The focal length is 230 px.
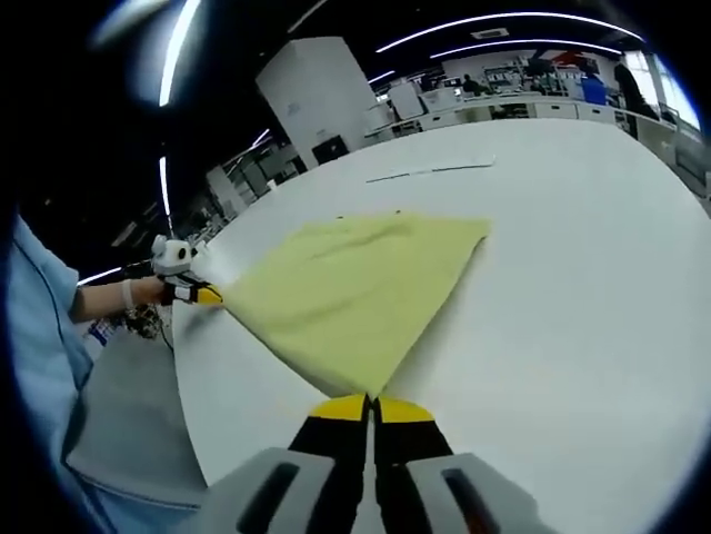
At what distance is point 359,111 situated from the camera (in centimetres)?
239.5

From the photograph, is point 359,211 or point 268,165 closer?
point 359,211

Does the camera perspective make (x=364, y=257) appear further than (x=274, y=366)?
Yes

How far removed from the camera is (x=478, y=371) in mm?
122

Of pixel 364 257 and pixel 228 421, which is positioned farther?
pixel 364 257

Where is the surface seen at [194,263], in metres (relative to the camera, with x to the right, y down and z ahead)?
(-0.906, -0.112, 0.991)

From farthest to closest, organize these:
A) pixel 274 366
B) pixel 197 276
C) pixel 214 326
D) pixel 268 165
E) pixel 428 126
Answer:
pixel 268 165 > pixel 428 126 > pixel 197 276 > pixel 214 326 > pixel 274 366

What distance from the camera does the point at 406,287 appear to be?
0.608 ft

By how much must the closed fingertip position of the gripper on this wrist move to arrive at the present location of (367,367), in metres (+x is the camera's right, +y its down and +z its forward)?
(-0.011, -0.001, 0.019)

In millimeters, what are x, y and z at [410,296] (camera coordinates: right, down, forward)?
(33, 9, 176)

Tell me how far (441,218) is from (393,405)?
0.682 ft

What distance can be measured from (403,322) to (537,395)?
0.10m

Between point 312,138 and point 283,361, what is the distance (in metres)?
3.15

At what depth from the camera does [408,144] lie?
74.9 cm

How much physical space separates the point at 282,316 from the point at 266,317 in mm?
31

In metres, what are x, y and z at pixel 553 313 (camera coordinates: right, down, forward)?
(0.124, 0.019, 0.120)

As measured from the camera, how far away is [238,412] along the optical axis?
0.17 meters

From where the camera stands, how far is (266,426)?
149 millimetres

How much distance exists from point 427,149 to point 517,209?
0.46 meters

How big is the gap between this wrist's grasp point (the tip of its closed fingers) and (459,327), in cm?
6.2

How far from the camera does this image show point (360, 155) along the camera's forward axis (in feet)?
3.15

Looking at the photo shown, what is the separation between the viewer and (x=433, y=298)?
0.541 ft

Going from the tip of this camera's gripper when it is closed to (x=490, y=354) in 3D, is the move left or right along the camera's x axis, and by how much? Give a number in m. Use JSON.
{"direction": "right", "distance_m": 0.064}

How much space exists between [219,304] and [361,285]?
300 millimetres

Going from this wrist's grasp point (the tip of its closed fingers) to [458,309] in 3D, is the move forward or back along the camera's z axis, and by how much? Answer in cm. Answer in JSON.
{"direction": "forward", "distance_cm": 3.3}

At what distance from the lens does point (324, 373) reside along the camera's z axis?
0.527 ft

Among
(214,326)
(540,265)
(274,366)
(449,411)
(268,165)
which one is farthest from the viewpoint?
(268,165)
